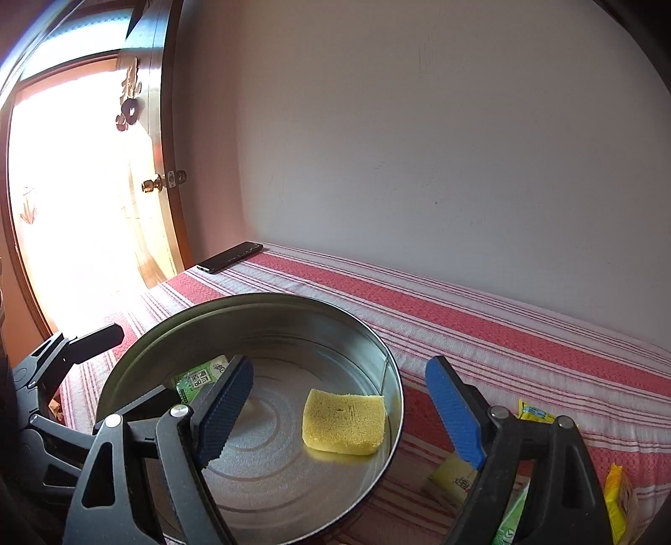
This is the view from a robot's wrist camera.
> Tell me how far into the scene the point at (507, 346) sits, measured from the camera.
27.7 cm
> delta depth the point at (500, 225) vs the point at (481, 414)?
27.8 cm
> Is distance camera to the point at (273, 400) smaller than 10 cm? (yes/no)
no
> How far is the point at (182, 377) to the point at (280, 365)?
10.8 cm
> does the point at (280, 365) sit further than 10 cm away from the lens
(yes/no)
yes
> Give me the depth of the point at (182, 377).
20.9 cm
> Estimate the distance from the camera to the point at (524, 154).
27.2 cm
